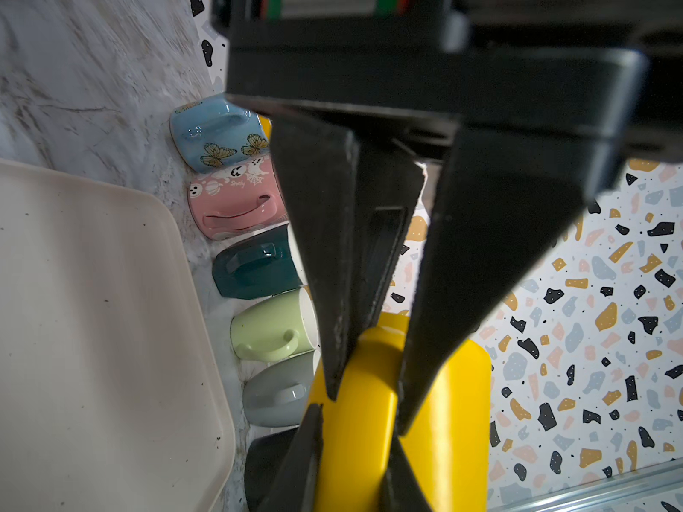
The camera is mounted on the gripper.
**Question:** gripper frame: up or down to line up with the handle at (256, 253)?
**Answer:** Go down.

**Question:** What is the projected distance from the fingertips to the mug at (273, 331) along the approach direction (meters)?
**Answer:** 0.224 meters more.

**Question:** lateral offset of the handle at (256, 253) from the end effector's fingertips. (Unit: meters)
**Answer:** It comes to 0.105 meters to the left.

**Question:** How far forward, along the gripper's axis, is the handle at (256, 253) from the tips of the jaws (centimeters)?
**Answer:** It's 25.4 centimeters.

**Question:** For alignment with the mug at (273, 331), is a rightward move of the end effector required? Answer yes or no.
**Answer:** No.

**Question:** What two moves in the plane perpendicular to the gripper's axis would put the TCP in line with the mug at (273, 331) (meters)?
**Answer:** You'd move 0.088 meters to the left and 0.161 meters down.

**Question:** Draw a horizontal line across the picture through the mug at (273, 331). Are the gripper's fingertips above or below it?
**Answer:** In the picture, the gripper's fingertips are below the mug at (273, 331).

